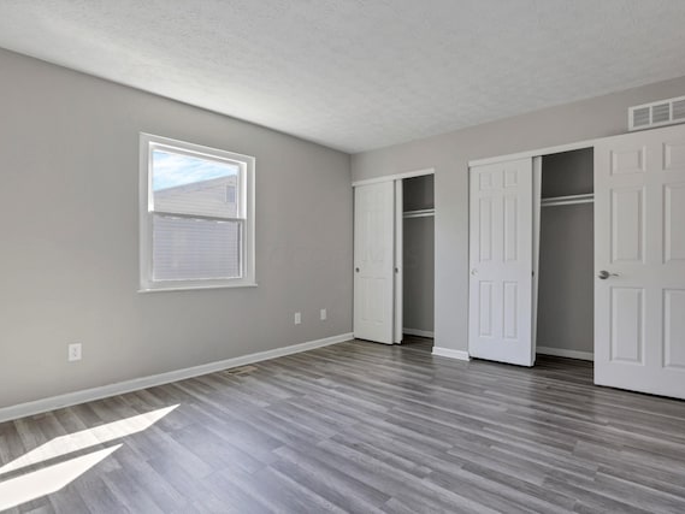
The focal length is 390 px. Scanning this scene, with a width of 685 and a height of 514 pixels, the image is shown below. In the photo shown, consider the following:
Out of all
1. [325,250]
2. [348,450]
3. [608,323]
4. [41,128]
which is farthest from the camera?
[325,250]

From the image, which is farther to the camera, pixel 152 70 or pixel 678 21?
pixel 152 70

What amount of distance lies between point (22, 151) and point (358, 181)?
11.9 feet

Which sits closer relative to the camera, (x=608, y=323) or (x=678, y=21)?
(x=678, y=21)

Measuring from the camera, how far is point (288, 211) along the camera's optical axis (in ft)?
15.1

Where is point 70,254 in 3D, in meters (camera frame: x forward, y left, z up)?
(2.99, 2.09, 0.02)

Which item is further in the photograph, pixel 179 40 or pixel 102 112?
pixel 102 112

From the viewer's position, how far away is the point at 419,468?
6.73ft

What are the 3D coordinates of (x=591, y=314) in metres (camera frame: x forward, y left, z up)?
(4.31, -2.78, -0.65)

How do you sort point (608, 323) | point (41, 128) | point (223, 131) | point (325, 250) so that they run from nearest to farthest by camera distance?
point (41, 128)
point (608, 323)
point (223, 131)
point (325, 250)

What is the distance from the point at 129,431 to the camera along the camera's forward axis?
2522mm

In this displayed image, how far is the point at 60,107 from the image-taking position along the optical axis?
2.96m

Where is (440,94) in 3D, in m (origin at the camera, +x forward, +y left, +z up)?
(3.46, -0.87, 1.46)

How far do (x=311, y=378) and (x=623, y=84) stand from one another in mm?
3744

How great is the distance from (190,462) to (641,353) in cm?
350

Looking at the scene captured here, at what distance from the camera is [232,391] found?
3.26m

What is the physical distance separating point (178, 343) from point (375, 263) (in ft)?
8.69

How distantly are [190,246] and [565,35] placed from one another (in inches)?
137

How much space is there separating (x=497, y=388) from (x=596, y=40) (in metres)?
2.73

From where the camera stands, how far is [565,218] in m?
4.49

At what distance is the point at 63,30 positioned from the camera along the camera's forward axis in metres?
2.49

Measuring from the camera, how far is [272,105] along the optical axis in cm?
371

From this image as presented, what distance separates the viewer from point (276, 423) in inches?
104
